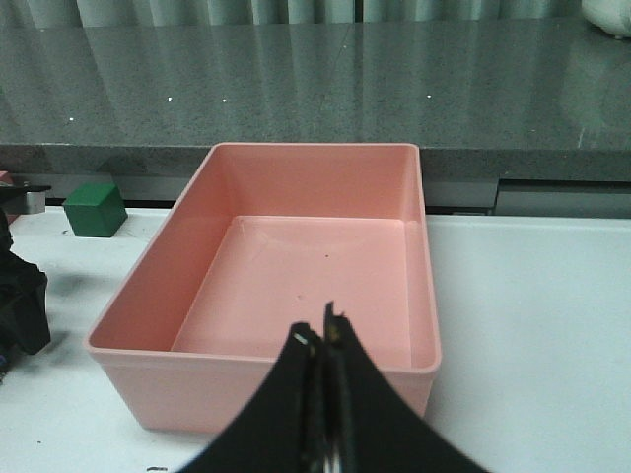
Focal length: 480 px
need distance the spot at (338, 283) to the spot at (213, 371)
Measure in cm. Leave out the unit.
21.4
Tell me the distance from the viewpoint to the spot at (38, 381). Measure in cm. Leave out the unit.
43.3
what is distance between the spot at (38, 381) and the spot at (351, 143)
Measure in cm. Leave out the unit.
38.8
